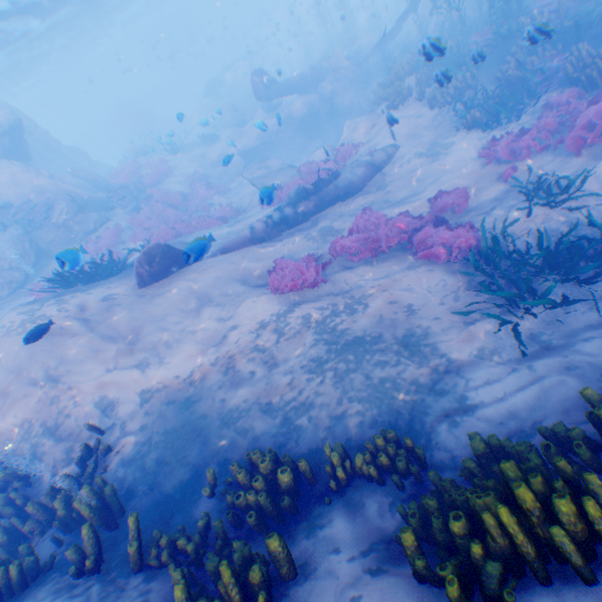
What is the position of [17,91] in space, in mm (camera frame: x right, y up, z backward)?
(-36214, 26817, -52551)

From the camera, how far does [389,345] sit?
24.9ft

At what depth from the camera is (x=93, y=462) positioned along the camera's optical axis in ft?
23.7

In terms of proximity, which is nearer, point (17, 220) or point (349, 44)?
point (17, 220)

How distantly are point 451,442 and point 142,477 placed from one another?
521cm

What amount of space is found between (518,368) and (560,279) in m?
1.94

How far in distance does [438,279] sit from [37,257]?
18.2 m

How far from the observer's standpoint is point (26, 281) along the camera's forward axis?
18515 millimetres

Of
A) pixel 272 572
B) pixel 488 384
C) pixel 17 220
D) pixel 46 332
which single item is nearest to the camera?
pixel 272 572

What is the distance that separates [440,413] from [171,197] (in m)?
19.2

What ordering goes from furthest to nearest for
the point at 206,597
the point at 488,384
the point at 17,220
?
the point at 17,220 → the point at 488,384 → the point at 206,597

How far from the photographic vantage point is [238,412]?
728 cm

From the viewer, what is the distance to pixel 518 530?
10.1ft

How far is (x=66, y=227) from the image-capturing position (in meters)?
19.8

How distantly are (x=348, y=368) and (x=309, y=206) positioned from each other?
714cm

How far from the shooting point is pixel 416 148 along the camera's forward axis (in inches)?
568

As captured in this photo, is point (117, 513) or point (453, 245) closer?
point (117, 513)

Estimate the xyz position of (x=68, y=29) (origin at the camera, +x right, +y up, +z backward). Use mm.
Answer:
(-21566, 25269, -38239)

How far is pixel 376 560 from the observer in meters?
4.25

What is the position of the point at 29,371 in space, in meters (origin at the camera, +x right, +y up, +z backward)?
(-6.13, -1.62, -9.08)

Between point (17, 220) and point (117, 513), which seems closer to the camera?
point (117, 513)

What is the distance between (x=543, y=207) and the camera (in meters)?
8.71

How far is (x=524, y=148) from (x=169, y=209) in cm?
1589
